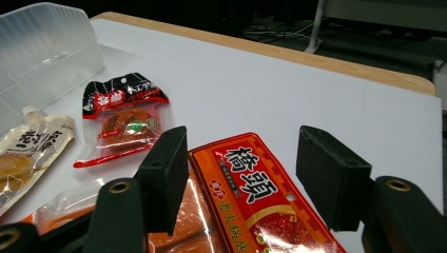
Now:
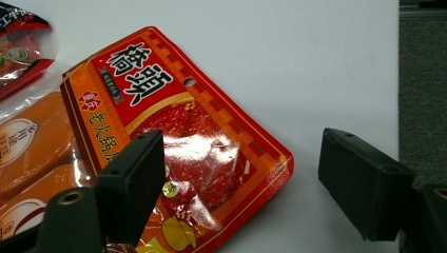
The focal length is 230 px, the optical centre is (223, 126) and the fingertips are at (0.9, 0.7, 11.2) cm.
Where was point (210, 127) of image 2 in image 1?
[310, 242]
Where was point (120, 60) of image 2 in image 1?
[235, 158]
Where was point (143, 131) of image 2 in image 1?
[259, 229]
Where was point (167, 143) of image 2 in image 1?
[278, 244]
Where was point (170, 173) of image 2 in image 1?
out of view
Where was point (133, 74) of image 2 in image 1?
[246, 174]
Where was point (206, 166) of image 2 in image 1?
out of view
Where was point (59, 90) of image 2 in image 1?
[191, 168]
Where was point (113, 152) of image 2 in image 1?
[239, 240]
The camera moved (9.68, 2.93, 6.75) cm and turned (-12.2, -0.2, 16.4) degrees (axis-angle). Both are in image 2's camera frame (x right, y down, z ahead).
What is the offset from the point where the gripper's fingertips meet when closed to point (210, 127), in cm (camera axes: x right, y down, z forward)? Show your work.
Match in image 1: (310, 242)
Lens distortion: small
Corrected for the turn = (310, 242) rotated by (12.2, 0.2, -16.4) degrees = (326, 160)
Shift in x = 326 - 210 = 116 px
Pixels from centre = 326 - 223 = 103 px
Depth = (focal length * move right - pixels from centre * move ahead) / shift = (230 * 9.68 - 103 * 6.75) / 116 = (2226.4 - 695.25) / 116 = 1531.15 / 116 = 13.2 cm
Right of the camera = (x - centre x) * depth / focal length = (210 - 223) * 13.2 / 230 = -0.7 cm
Down from the camera = (y - centre y) * depth / focal length = (127 - 126) * 13.2 / 230 = 0.1 cm
From the fingertips = (right, down, depth) - fingertips = (-0.7, 0.1, 13.2) - (0.9, 0.7, 11.2) = (-1.6, -0.6, 2.0) cm
Would the fingertips close on that exact spot? no
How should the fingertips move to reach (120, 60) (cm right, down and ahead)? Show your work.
Match in image 1: (235, 158)
Lens distortion: small
Corrected for the turn = (235, 158) rotated by (12.2, 0.2, -16.4) degrees = (237, 105)
Shift in x = 237 - 120 = 117 px
Pixels from centre = 237 - 223 = 14 px
Depth = (focal length * move right - pixels from centre * move ahead) / shift = (230 * 9.68 - 14 * 6.75) / 117 = (2226.4 - 94.5) / 117 = 2131.9 / 117 = 18.2 cm
Right of the camera = (x - centre x) * depth / focal length = (120 - 223) * 18.2 / 230 = -8.2 cm
Down from the camera = (y - centre y) * depth / focal length = (60 - 126) * 18.2 / 230 = -5.2 cm
From the fingertips = (right, down, depth) - fingertips = (-8.2, -5.2, 18.2) - (0.9, 0.7, 11.2) = (-9.1, -5.9, 7.0) cm
Would the fingertips close on that exact spot? no
